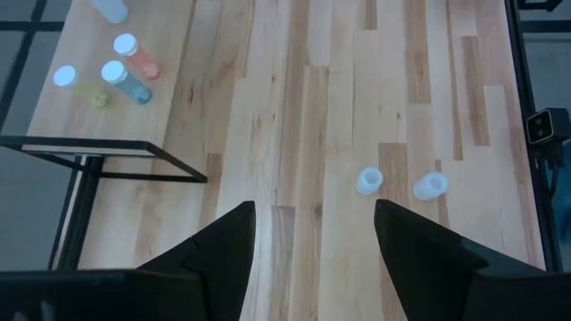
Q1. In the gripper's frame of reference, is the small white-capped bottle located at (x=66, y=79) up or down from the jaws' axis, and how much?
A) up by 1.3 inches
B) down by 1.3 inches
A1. A

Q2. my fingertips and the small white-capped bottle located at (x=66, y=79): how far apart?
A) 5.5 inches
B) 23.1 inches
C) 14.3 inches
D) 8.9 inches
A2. C

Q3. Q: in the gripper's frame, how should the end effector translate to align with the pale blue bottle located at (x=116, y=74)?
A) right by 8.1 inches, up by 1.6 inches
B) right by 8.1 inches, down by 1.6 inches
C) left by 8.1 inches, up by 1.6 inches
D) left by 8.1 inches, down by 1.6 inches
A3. C

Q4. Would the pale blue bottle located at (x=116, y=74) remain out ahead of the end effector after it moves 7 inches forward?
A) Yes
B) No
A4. A

